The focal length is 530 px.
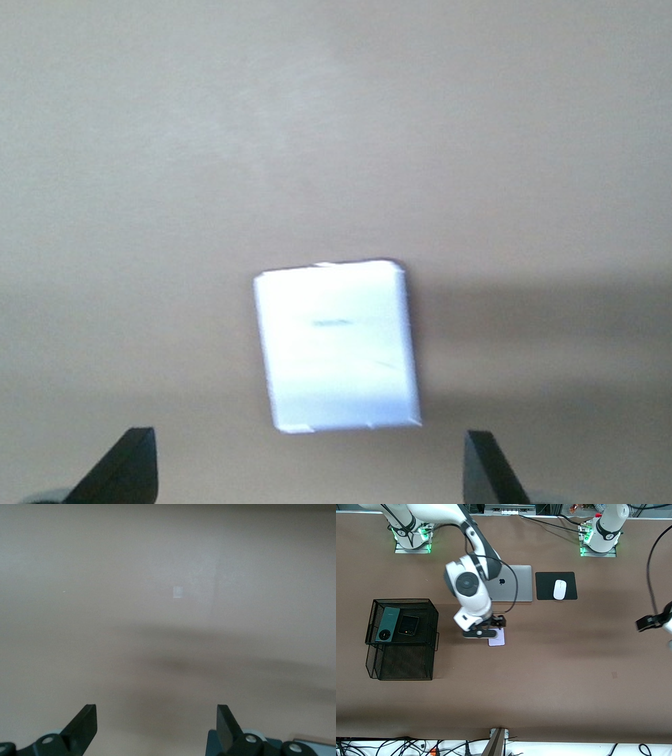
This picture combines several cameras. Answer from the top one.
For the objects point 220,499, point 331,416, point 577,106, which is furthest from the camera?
point 220,499

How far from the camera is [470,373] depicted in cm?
27.3

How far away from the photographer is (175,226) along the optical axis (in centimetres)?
29.0

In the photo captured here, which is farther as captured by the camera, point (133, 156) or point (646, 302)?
point (133, 156)

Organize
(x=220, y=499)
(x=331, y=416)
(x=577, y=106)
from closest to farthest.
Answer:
(x=577, y=106) < (x=331, y=416) < (x=220, y=499)

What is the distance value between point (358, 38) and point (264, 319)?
0.508 ft

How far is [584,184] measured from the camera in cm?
25.7

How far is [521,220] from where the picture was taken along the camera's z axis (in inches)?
10.35

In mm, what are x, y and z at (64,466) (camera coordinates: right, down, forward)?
(-161, 128, 312)

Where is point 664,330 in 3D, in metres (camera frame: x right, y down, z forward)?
(0.166, 0.040, 0.258)

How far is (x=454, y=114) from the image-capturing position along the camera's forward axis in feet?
0.862

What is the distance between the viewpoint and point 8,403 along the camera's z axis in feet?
1.031

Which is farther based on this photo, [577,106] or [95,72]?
[95,72]

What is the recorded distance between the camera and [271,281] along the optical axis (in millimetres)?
282

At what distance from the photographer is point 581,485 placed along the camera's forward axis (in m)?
0.270

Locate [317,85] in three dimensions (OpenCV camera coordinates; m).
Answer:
(-0.010, -0.086, 0.272)

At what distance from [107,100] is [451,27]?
0.617ft

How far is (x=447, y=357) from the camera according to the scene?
274 millimetres

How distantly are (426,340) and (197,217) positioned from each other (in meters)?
0.141

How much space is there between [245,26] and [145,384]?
0.673 feet

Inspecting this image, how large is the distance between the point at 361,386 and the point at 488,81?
0.553 ft

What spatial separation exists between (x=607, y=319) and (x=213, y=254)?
0.688 feet
